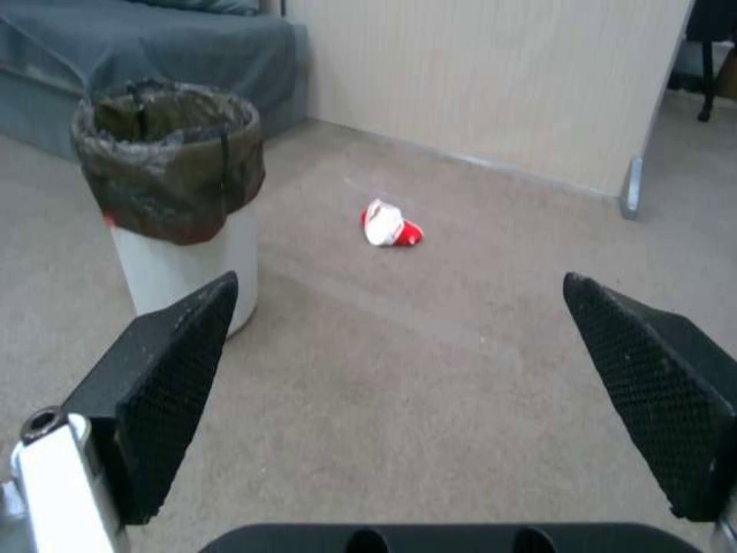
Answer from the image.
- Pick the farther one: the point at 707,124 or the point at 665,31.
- the point at 707,124
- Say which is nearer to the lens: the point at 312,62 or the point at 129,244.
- the point at 129,244
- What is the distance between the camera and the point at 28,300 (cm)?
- approximately 67.6 cm
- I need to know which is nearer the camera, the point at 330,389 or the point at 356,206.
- the point at 330,389
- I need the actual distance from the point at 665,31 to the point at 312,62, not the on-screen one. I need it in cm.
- approximately 121.1 cm
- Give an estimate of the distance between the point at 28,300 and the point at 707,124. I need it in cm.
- approximately 333.2 cm
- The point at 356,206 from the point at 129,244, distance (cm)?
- approximately 63.2 cm
